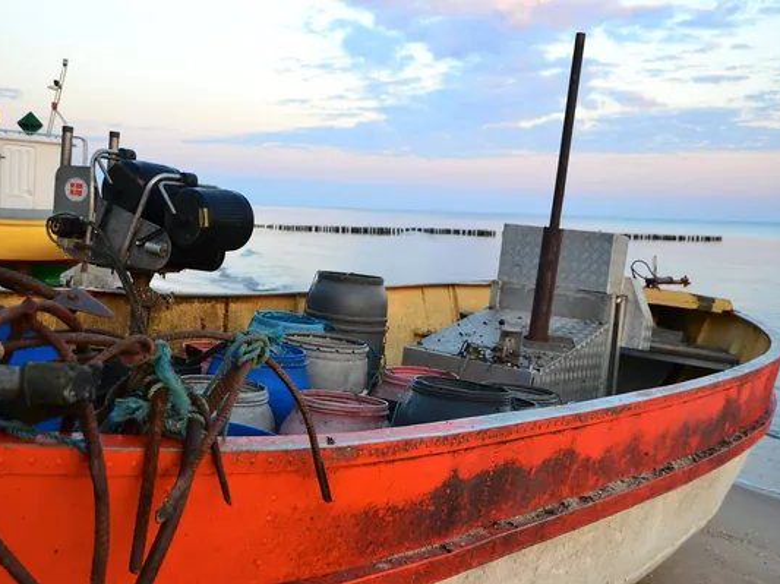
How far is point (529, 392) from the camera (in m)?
3.89
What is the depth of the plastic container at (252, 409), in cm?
295.7
